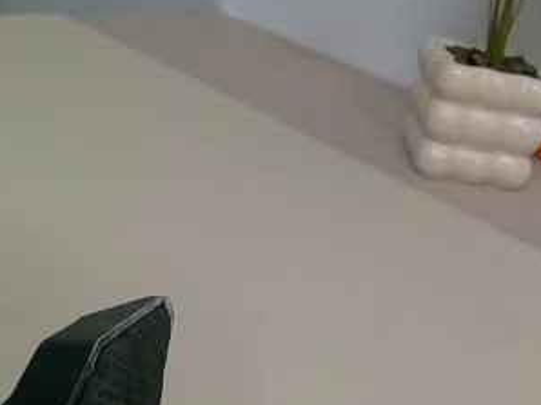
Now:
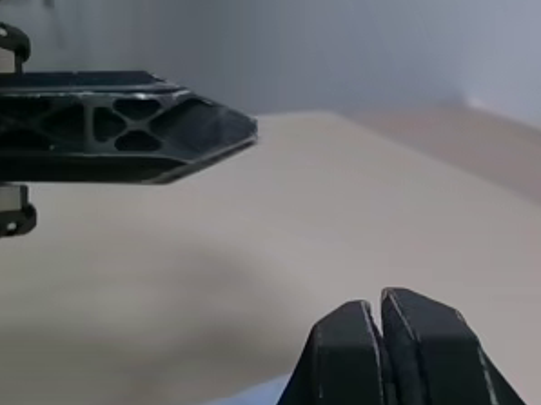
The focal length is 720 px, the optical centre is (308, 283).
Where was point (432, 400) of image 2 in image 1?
on the gripper
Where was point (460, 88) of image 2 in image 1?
out of view
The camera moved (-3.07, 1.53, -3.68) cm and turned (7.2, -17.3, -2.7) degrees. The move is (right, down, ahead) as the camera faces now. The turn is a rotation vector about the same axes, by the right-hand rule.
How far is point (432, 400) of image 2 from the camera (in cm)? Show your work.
In image 1: it moves with the camera, so can't triangulate
Depth ≈ 6.9 cm
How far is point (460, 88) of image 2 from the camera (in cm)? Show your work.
In image 1: out of view, so can't triangulate
Depth ≈ 83.2 cm
